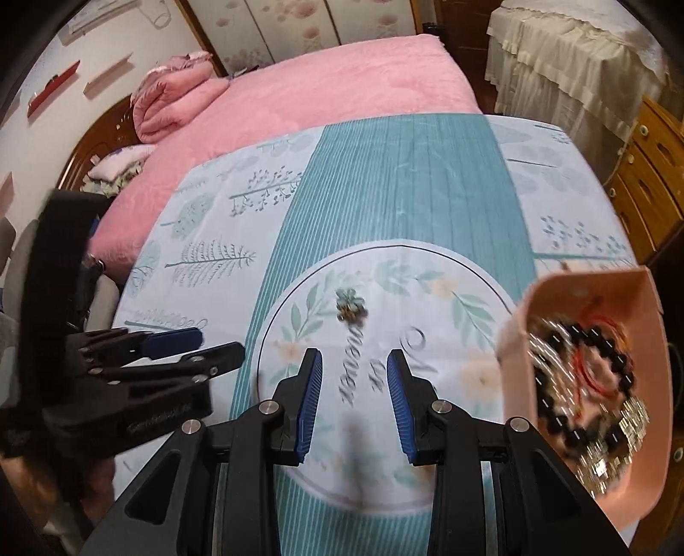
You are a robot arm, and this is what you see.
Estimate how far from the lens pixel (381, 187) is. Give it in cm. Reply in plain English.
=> It's roughly 25.4 cm from the lens.
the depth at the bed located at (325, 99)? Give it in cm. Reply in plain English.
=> It's 71.0 cm away.
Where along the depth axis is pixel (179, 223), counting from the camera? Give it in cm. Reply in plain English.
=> 33.6 cm, roughly.
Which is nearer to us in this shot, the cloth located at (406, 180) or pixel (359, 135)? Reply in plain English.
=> Looks like the cloth located at (406, 180).
